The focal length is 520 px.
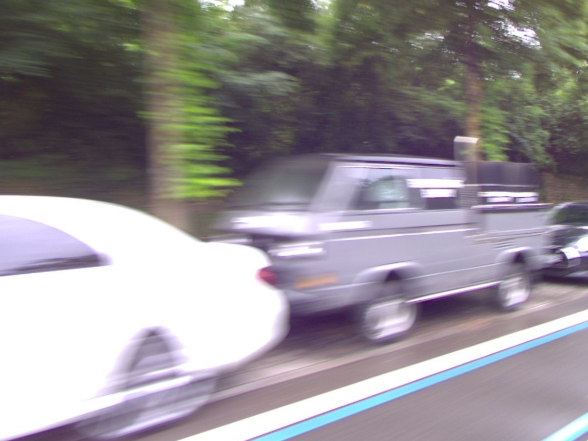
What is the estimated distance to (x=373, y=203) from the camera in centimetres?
580

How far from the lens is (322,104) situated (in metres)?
16.1

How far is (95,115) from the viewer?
13.5 meters

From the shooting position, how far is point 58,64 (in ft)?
40.3

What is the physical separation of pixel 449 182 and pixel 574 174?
977 inches

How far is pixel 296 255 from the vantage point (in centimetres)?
491

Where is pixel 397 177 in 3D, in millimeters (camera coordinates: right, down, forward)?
(1158, -457, 5707)

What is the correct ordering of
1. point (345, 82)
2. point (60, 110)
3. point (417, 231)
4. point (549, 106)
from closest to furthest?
point (417, 231) < point (60, 110) < point (345, 82) < point (549, 106)

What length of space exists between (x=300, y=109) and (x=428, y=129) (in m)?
6.53

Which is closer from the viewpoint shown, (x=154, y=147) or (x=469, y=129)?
(x=469, y=129)

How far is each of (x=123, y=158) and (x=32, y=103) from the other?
254cm

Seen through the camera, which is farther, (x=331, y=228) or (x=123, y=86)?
(x=123, y=86)

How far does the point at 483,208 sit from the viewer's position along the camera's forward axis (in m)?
6.41

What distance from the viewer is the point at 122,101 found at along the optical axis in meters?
12.5

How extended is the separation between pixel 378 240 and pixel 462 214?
1408 millimetres

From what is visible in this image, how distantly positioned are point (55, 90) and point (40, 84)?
14.6 inches

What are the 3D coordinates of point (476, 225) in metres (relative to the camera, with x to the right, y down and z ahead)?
(2.25, 0.05, 6.28)

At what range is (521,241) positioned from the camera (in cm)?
668

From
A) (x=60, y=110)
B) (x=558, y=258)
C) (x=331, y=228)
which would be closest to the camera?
(x=331, y=228)

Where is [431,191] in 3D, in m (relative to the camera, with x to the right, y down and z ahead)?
(1.52, -0.31, 5.64)

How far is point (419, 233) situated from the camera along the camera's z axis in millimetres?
5457

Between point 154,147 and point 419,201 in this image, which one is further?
point 154,147

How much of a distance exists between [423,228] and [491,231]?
131cm
